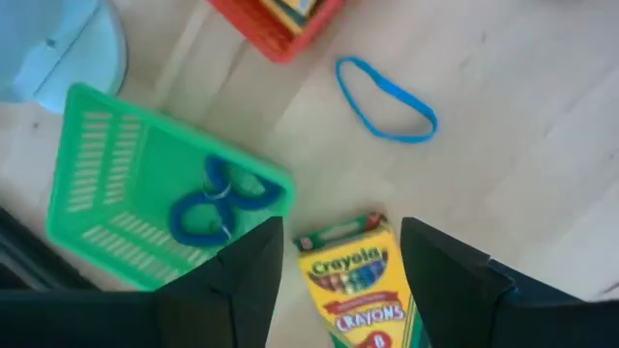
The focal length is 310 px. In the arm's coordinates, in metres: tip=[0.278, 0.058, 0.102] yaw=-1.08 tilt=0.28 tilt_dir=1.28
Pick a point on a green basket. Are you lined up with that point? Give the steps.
Green basket: pixel (132, 155)
Where the gripper would land: (359, 180)
Gap right in the picture ≈ -0.175 m
Gap up in the picture ≈ 0.016 m
Picture right, in the arm's axes = (cos(yaw), sin(yaw)) = (cos(-1.08), sin(-1.08)) = (0.471, -0.882)
Picture up, in the arm's axes = (-sin(yaw), cos(yaw)) = (0.882, 0.471)
Move = gap right × picture right + gap up × picture up = -0.175 × (0.471, -0.882) + 0.016 × (0.882, 0.471) = (-0.068, 0.162) m
Target = tip + move = (0.278, 0.058) + (-0.068, 0.162) = (0.210, 0.220) m
Length of the move = √((-0.068)² + 0.162²) = 0.176 m
Lined up (within 0.02 m)? 0.176 ≥ 0.02, so no
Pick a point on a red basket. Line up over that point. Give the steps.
Red basket: pixel (272, 44)
Where the gripper would land: (359, 180)
Gap right in the picture ≈ -0.043 m
Gap up in the picture ≈ 0.079 m
Picture right, in the arm's axes = (cos(yaw), sin(yaw)) = (cos(-1.08), sin(-1.08)) = (0.471, -0.882)
Picture up, in the arm's axes = (-sin(yaw), cos(yaw)) = (0.882, 0.471)
Move = gap right × picture right + gap up × picture up = -0.043 × (0.471, -0.882) + 0.079 × (0.882, 0.471) = (0.049, 0.075) m
Target = tip + move = (0.278, 0.058) + (0.049, 0.075) = (0.327, 0.133) m
Length of the move = √(0.049² + 0.075²) = 0.090 m
Lined up before the move (within 0.02 m)? 0.090 ≥ 0.02, so no
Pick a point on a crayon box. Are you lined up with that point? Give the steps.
Crayon box: pixel (351, 265)
Where the gripper would land: (359, 180)
Gap right in the picture ≈ -0.003 m
Gap up in the picture ≈ -0.059 m
Picture right, in the arm's axes = (cos(yaw), sin(yaw)) = (cos(-1.08), sin(-1.08)) = (0.471, -0.882)
Picture up, in the arm's axes = (-sin(yaw), cos(yaw)) = (0.882, 0.471)
Move = gap right × picture right + gap up × picture up = -0.003 × (0.471, -0.882) + (-0.059) × (0.882, 0.471) = (-0.053, -0.025) m
Target = tip + move = (0.278, 0.058) + (-0.053, -0.025) = (0.225, 0.033) m
Length of the move = √((-0.053)² + (-0.025)²) = 0.059 m
Lined up (within 0.02 m)? 0.059 ≥ 0.02, so no
